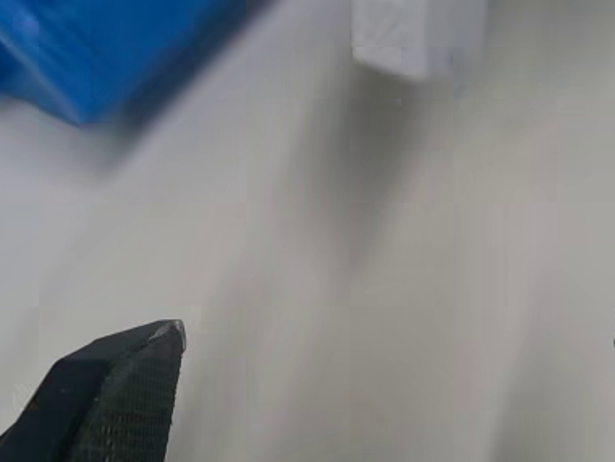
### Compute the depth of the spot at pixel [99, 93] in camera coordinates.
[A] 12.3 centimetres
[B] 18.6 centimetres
B

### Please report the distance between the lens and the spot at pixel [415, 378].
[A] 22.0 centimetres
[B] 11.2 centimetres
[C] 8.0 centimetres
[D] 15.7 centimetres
D

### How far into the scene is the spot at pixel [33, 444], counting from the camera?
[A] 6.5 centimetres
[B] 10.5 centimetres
A

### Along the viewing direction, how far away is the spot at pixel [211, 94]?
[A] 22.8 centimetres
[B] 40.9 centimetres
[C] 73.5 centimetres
A

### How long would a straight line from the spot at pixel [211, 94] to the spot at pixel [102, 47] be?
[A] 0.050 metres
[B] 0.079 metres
A

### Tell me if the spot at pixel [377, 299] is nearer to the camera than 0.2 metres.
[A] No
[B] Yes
B

